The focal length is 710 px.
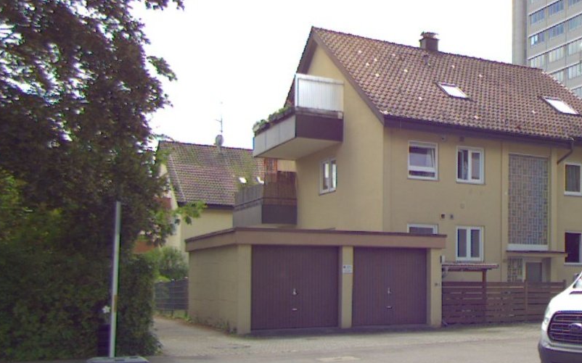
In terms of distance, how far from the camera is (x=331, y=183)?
27483 millimetres

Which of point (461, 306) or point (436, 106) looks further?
point (436, 106)

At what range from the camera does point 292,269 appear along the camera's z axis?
62.8 feet

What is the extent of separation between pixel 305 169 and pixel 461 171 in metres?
7.24

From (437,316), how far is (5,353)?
11.8 m

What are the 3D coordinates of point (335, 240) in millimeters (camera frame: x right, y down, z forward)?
(1204, 1528, 19224)

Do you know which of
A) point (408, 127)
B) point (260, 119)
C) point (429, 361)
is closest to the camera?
point (429, 361)

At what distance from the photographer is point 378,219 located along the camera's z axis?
23.7 meters

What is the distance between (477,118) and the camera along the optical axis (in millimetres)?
24931

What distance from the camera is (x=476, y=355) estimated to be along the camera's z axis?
12335 mm

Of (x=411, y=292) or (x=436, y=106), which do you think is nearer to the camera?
(x=411, y=292)

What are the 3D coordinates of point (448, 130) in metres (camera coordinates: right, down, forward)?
(5.38, -1.69, 24.15)

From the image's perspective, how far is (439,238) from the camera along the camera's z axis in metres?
20.3

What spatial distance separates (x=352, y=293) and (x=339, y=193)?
758 centimetres

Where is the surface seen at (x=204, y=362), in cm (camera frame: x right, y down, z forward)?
(-143, 291, 1219)

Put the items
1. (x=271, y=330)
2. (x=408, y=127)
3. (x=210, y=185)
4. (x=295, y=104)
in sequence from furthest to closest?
(x=210, y=185) → (x=295, y=104) → (x=408, y=127) → (x=271, y=330)

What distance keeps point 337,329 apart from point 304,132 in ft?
32.0

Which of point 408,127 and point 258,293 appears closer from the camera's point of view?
point 258,293

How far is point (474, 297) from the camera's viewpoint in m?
21.1

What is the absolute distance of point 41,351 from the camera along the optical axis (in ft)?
41.0

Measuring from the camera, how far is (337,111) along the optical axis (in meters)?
27.3

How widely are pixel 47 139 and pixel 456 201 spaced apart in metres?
16.3

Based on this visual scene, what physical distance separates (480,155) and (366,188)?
443 centimetres
